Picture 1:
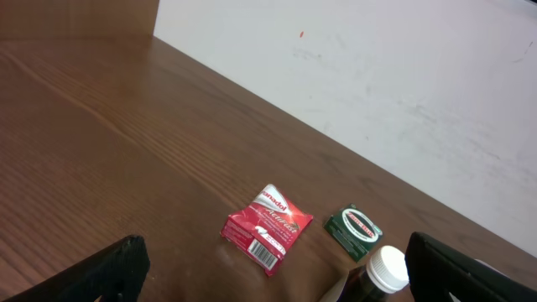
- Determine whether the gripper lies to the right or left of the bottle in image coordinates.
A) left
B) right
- A
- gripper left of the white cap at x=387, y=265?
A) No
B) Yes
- B
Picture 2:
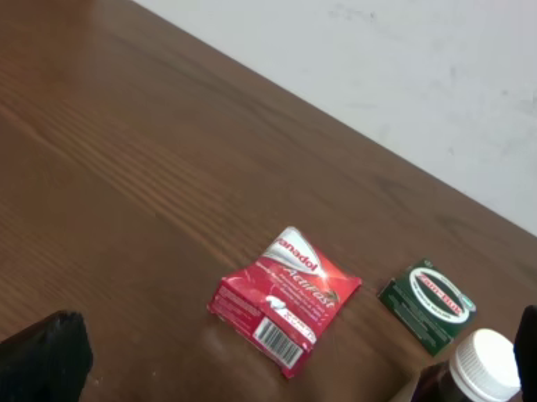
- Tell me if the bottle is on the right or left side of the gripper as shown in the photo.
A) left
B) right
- B
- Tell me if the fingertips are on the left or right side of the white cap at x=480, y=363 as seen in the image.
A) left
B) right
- A
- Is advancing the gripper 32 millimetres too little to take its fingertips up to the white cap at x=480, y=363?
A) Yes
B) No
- A
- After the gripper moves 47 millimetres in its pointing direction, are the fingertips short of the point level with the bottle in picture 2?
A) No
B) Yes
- B
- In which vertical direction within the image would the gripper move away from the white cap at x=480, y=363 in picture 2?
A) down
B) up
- B
